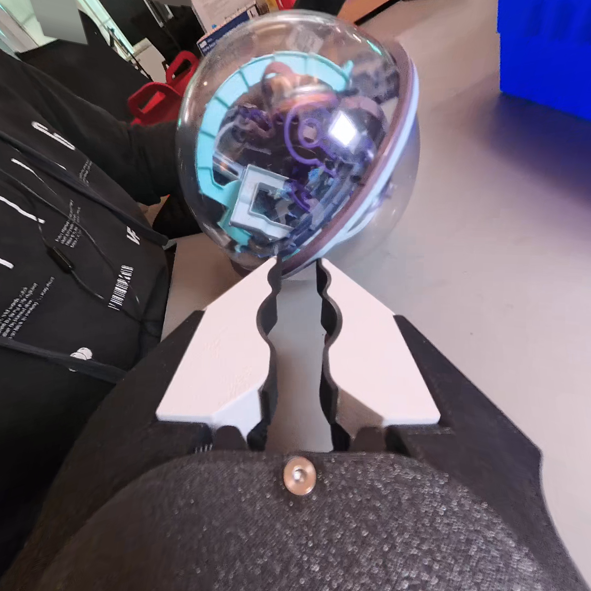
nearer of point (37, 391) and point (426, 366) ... point (426, 366)
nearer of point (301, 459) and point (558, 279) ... point (301, 459)
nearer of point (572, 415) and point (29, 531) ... point (572, 415)
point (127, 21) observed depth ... 479.5 centimetres
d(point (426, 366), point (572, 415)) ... 10.7 centimetres
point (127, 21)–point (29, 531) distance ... 743.8 centimetres
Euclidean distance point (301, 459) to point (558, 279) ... 18.5 centimetres
